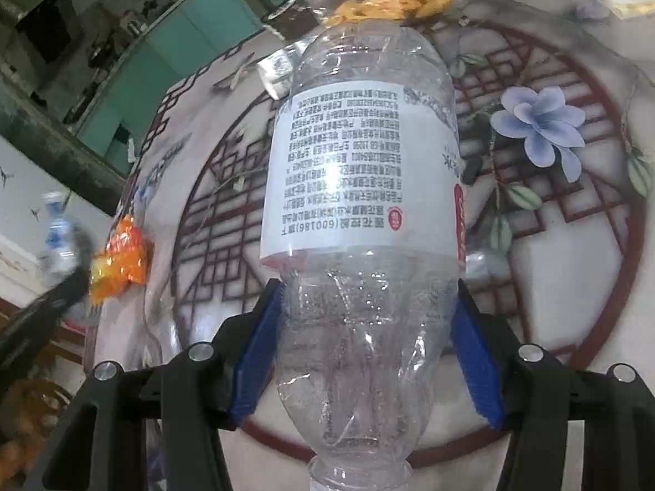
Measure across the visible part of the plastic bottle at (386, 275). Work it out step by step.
Real size ≈ 5.3 cm
Edges: (281, 275), (459, 275)
Apparent size = 459 − 281 = 178 px
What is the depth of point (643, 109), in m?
0.184
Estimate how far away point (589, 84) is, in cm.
21.5
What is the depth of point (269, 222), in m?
0.099
